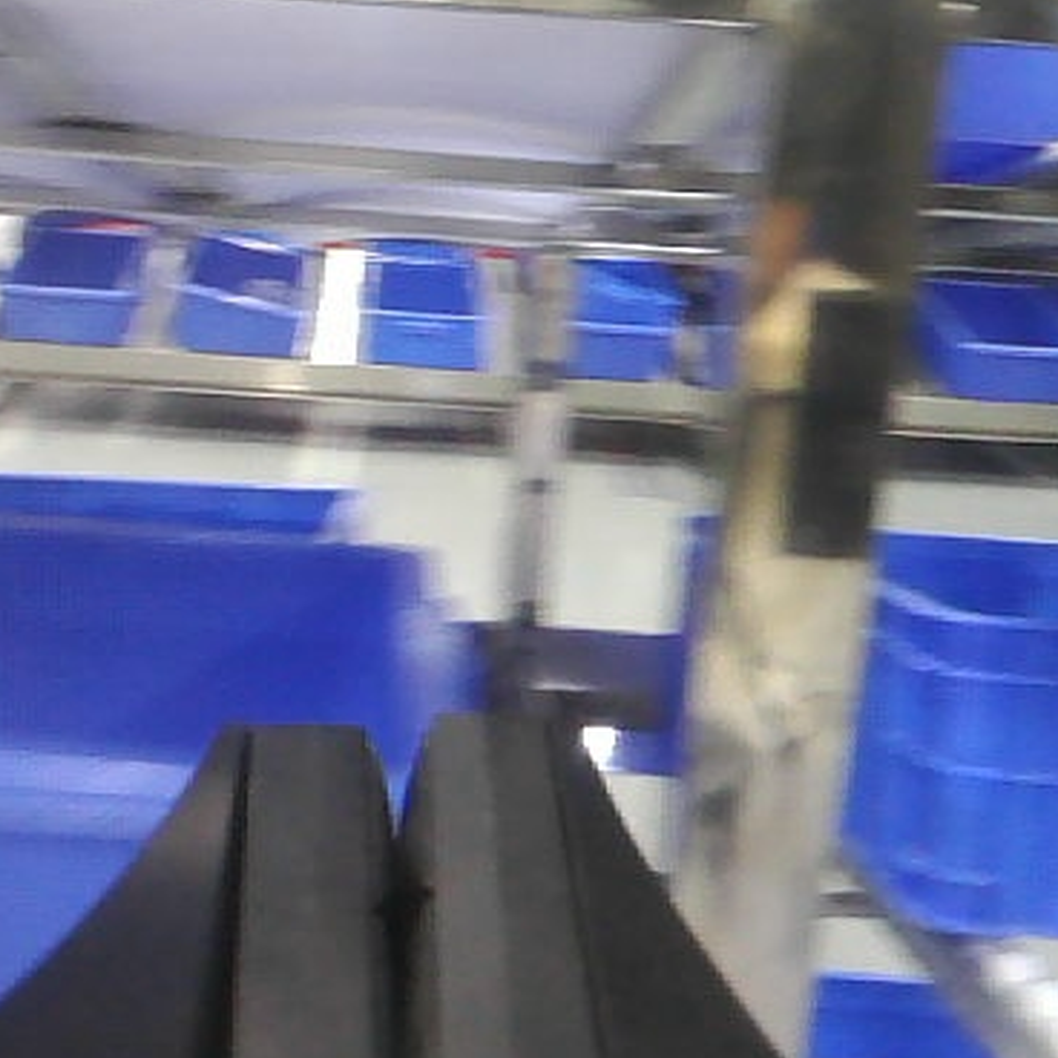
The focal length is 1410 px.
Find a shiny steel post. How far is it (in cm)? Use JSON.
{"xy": [835, 245], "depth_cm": 30.6}
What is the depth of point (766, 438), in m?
0.32
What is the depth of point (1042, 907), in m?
0.68
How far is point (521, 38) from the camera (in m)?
0.35
